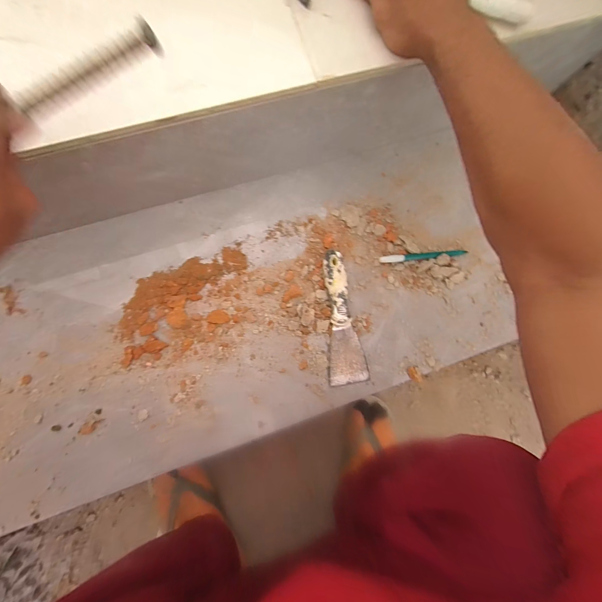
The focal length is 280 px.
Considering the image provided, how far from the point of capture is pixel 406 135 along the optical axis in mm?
444

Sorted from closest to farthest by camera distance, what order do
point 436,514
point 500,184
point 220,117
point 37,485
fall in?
point 436,514, point 500,184, point 220,117, point 37,485

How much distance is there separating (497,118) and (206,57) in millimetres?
292

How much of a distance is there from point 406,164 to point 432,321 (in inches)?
10.15

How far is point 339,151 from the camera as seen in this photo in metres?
0.42

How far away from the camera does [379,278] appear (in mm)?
427

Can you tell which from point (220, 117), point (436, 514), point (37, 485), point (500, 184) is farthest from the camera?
point (37, 485)

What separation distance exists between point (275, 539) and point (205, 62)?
73.7cm

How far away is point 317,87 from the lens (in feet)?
0.99

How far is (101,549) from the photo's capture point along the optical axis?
0.51 m

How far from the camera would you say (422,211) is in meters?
0.45

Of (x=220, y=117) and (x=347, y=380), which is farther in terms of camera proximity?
(x=347, y=380)

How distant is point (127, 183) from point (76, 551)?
0.65 m

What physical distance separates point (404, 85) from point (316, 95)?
12.3 cm

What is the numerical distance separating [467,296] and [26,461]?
0.66 meters

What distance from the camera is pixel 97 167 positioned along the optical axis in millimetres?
317

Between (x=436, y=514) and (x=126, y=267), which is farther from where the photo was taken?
(x=126, y=267)

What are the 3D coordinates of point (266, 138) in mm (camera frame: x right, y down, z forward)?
(-44, -207, 352)

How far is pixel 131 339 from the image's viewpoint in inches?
15.26

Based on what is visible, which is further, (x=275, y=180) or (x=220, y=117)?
(x=275, y=180)

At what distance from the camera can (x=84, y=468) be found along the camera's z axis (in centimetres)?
36.4

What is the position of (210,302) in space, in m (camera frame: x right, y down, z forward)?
(-0.132, 0.002, 0.404)

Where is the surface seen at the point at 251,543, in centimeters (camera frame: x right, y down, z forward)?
(-9.2, 44.6, 50.9)
